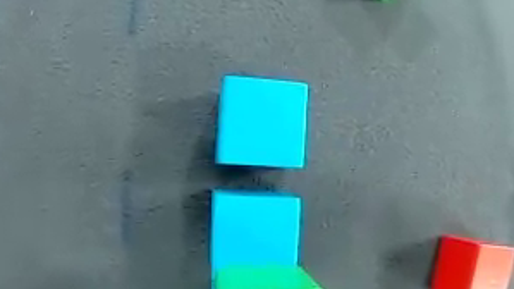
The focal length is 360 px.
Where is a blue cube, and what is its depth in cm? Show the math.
Position in the image: (262, 112)
Opposite edges: (219, 119), (305, 124)
Span in pixels = √((305 − 219)² + (124 − 119)²) = 86 px
True span ≈ 3.0 cm
Depth = focal length × true span / span in pixels = 360 × 3.0 / 86 = 12.6 cm
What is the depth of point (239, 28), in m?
0.15
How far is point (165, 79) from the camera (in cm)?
14.4
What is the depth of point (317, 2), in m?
0.16
